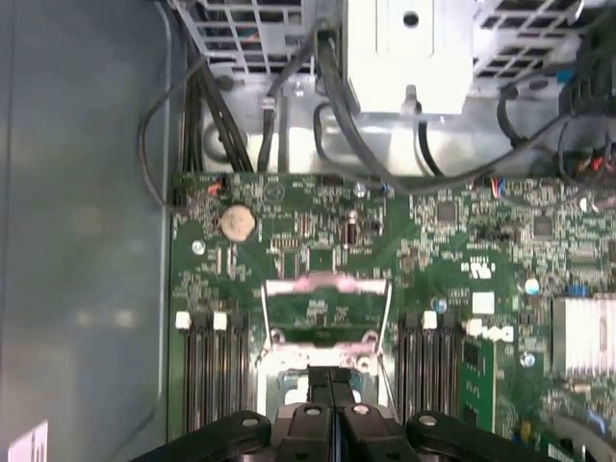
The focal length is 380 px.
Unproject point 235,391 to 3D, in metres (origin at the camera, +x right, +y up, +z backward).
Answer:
(-0.041, -0.091, -0.221)

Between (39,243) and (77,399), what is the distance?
62mm

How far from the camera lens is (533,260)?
8.86 inches

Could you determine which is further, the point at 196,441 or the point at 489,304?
the point at 489,304

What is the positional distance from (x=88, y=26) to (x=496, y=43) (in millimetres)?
188

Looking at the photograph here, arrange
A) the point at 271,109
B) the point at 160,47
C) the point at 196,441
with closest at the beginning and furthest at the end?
the point at 196,441 → the point at 160,47 → the point at 271,109

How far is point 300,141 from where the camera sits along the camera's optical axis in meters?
0.241

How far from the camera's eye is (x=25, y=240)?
106 millimetres

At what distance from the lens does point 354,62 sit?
14.5cm

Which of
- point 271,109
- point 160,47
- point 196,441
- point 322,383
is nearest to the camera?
point 196,441

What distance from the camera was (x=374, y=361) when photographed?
21.7cm

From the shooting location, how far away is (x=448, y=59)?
0.145 metres

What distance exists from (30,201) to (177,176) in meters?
0.120

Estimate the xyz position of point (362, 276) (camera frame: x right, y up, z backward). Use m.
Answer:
(0.033, -0.024, -0.224)

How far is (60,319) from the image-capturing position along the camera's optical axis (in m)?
0.126

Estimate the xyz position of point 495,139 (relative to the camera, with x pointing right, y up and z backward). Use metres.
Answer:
(0.120, 0.061, -0.241)

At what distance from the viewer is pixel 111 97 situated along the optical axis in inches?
6.19

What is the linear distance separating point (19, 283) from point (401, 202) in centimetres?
18.5

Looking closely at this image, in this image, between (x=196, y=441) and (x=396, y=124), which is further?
(x=396, y=124)

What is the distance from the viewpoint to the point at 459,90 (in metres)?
0.146

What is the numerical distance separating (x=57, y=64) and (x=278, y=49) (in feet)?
0.381

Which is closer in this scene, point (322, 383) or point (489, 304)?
point (322, 383)

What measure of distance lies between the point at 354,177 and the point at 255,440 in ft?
0.523
